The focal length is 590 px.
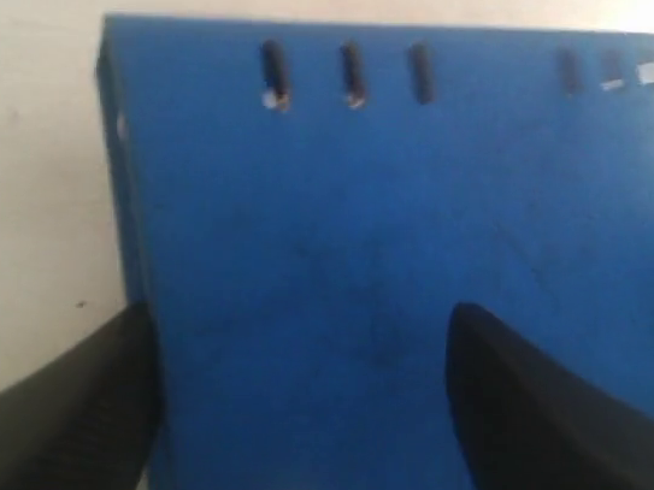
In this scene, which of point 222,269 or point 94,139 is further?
point 94,139

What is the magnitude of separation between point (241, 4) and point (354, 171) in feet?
0.310

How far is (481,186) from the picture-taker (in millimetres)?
159

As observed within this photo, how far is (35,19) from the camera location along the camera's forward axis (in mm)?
160

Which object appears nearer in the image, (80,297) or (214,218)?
(214,218)

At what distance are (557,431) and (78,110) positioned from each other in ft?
0.464

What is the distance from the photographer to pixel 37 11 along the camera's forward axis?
0.160 metres

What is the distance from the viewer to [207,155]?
0.127m

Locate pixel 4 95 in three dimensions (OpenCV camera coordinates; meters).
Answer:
(-0.083, -0.038, 0.152)

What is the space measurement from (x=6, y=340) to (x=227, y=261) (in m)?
0.060

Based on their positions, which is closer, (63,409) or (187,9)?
(63,409)

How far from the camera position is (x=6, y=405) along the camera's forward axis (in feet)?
0.280

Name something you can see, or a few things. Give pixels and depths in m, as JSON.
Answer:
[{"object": "binder", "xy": [341, 229], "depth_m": 0.140}]

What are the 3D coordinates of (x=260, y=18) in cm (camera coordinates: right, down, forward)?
(-2.3, -7.9, 20.4)

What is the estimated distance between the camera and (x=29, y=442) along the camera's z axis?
7.7cm

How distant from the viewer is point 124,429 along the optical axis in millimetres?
105

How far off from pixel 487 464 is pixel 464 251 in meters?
0.058

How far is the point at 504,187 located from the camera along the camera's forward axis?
0.162 meters
